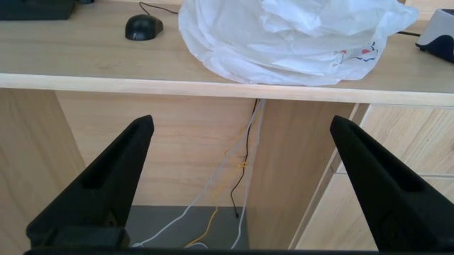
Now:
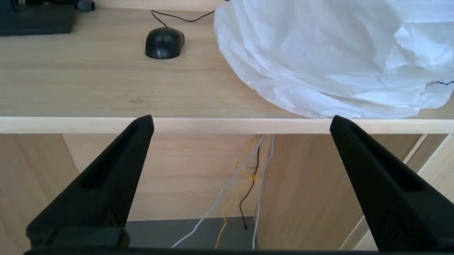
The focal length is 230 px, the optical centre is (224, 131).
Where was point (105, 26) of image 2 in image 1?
[99, 15]
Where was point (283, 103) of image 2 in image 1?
[219, 70]
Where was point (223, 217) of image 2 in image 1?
[215, 206]
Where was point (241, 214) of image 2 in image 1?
[233, 204]
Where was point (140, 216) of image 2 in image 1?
[137, 200]
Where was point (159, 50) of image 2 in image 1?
[135, 33]
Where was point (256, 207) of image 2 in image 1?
[245, 195]
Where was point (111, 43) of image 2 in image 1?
[99, 27]
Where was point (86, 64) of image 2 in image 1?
[74, 42]
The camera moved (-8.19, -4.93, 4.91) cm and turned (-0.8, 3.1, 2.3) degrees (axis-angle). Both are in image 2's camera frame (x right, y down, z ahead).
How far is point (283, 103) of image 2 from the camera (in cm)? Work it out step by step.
Match in image 1: (219, 70)
Lens distortion: small
Corrected for the turn = (219, 70) rotated by (0.8, -3.1, -2.3) degrees = (204, 67)
Parallax in x = 204 − 283 = -79 px
Pixels from centre = 204 − 224 = -20 px
Depth = (focal length × move right − pixels from centre × move ahead) / parallax = (230 × (-8.19) − (-20) × 4.91) / (-79) = (-1883.7 − (-98.2)) / (-79) = -1785.5 / (-79) = 22.6 cm
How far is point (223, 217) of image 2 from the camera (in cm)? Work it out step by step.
Match in image 1: (215, 206)
Lens distortion: small
Corrected for the turn = (215, 206) rotated by (0.8, -3.1, -2.3) degrees = (206, 203)
Parallax in x = 206 − 223 = -17 px
Pixels from centre = 206 − 224 = -18 px
Depth = (focal length × move right − pixels from centre × move ahead) / parallax = (230 × (-8.19) − (-18) × 4.91) / (-17) = (-1883.7 − (-88.38)) / (-17) = -1795.32 / (-17) = 105.6 cm
